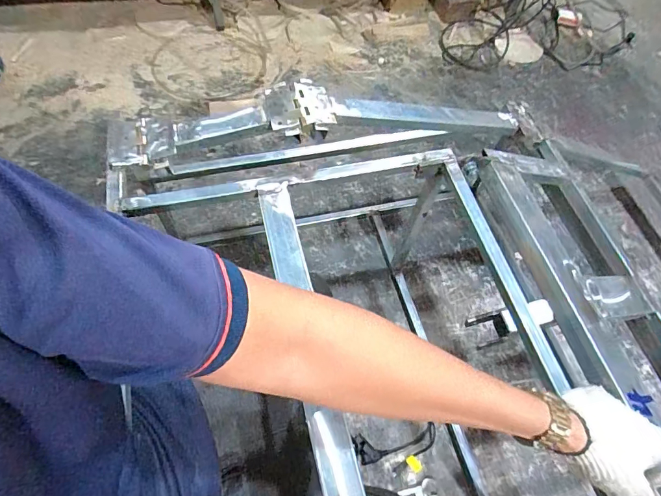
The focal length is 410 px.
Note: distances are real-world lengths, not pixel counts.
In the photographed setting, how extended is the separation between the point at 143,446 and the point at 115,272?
27.3 centimetres

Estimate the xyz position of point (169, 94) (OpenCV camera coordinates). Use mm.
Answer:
(-426, -406, 1072)

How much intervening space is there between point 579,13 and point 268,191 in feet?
4.027

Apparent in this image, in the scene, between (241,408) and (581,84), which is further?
(581,84)

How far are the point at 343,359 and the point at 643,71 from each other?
52.65 inches

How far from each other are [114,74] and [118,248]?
3.657 feet

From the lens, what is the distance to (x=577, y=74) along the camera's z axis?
3.693 feet

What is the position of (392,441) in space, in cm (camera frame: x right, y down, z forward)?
(11.0, 34.4, 72.1)

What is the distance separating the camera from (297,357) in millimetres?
289

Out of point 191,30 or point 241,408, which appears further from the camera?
point 191,30

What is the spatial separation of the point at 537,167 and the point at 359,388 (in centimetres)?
48.1

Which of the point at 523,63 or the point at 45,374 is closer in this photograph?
the point at 45,374

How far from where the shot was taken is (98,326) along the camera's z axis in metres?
0.202

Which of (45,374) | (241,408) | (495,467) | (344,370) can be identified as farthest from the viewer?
(495,467)

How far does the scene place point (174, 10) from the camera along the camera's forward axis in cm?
120.9

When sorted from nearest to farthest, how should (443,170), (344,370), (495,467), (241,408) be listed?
(344,370) → (241,408) → (443,170) → (495,467)

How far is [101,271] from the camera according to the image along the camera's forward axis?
0.200 metres

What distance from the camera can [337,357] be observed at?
0.964 feet

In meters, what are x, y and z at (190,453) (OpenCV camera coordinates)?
(-0.152, 0.223, 0.440)

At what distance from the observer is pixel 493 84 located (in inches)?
43.14

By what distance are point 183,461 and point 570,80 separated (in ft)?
4.165

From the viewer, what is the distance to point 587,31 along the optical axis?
3.887ft

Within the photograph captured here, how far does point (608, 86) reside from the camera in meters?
1.104
